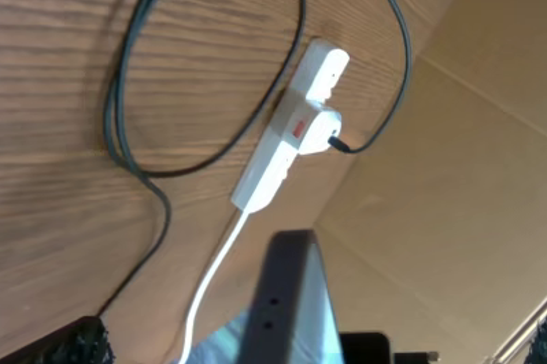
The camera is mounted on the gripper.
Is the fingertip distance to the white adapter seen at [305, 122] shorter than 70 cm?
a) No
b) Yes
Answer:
b
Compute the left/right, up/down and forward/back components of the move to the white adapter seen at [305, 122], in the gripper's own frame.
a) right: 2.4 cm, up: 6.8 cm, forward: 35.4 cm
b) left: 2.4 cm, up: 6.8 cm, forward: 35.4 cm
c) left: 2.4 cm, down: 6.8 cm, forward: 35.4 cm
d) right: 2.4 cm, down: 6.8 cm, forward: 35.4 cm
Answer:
c
